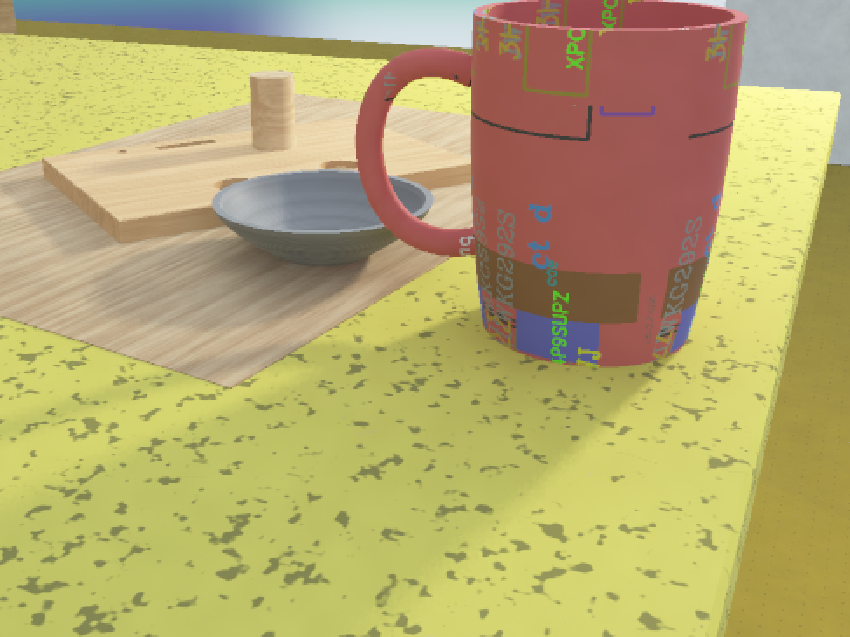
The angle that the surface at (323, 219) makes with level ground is 32°.
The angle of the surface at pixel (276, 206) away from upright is 50°.
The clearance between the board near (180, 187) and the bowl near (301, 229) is 1.3 centimetres.
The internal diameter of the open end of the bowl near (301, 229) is 8.4 centimetres.
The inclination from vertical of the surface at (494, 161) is 2°.
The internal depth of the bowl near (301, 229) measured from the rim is 2.0 centimetres.
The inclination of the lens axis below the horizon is 23°.
